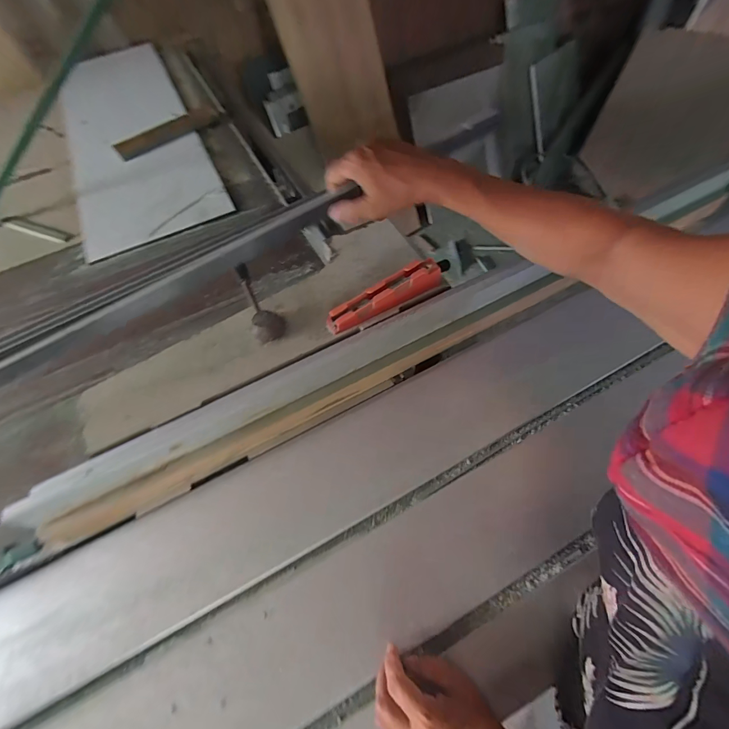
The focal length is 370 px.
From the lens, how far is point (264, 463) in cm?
51.1

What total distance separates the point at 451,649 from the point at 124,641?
0.37m

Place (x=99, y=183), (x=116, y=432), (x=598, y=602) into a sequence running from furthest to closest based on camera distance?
(x=99, y=183)
(x=116, y=432)
(x=598, y=602)

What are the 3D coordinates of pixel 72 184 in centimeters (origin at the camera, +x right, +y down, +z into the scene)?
(-65.3, -40.2, 82.8)

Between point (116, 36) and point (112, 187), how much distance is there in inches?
21.12

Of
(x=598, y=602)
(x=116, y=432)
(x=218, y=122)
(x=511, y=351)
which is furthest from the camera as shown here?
(x=218, y=122)

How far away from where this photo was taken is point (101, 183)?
0.83 m

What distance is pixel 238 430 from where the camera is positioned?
49.2 centimetres

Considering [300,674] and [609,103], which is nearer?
[300,674]

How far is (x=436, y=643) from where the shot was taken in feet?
1.31

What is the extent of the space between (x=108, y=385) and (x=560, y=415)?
631mm

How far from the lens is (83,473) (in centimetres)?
42.8

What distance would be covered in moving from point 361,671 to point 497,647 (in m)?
0.15

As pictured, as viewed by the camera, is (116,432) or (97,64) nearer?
(116,432)

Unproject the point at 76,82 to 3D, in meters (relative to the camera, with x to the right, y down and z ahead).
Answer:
(-0.712, -0.699, 0.917)

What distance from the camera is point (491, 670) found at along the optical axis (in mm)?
383

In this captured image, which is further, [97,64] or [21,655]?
[97,64]

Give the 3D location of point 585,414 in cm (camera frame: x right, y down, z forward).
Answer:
(30.7, 7.0, 51.4)

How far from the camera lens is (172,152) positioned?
0.86m

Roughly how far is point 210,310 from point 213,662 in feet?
1.62

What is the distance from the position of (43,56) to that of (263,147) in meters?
0.70

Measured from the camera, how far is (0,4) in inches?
36.45

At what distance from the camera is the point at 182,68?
1.03 meters
